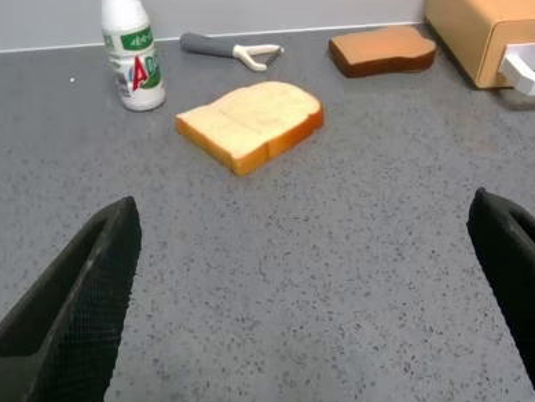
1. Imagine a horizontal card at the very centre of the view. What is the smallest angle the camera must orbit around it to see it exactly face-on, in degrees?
48°
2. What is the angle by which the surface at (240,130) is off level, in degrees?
1°
